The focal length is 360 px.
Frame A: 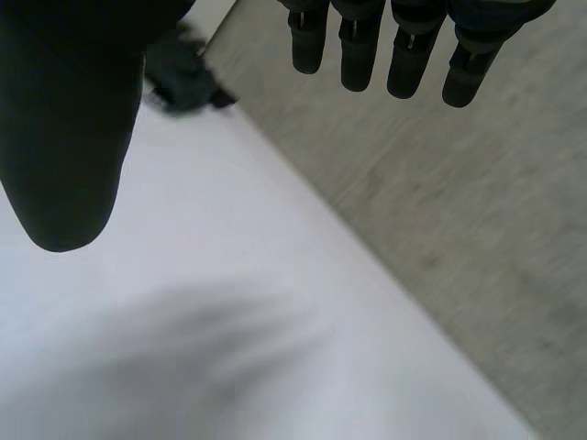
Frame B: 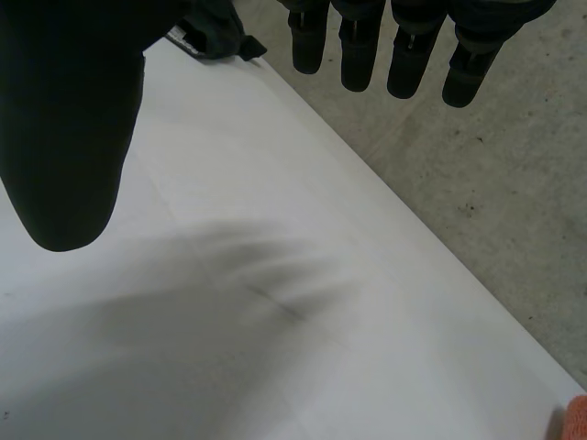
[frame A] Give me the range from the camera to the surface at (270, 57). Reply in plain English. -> Somewhere near 85.8 centimetres.
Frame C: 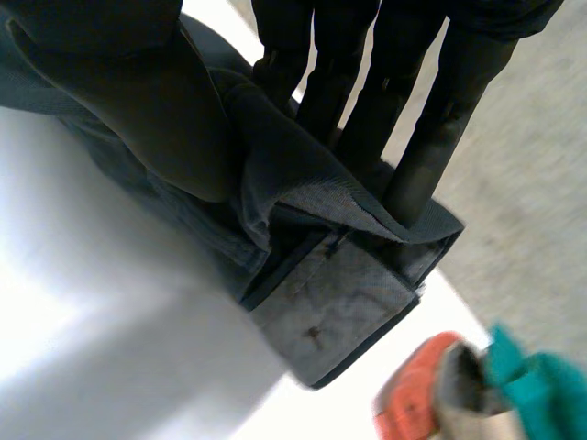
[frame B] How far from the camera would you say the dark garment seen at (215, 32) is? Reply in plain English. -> Depth: 50.5 centimetres.
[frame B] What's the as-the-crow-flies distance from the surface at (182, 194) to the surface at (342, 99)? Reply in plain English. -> ~59.5 centimetres
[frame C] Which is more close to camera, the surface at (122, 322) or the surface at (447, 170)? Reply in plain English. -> It looks like the surface at (122, 322) is nearer.
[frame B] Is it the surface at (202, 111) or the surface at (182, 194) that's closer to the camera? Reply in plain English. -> The surface at (182, 194) is closest.
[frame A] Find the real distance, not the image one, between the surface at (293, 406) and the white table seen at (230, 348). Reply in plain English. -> The distance is about 5.7 centimetres.
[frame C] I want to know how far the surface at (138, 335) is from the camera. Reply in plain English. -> It's roughly 24.8 centimetres from the lens.
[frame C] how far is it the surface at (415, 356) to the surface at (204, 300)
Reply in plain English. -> 29.4 centimetres
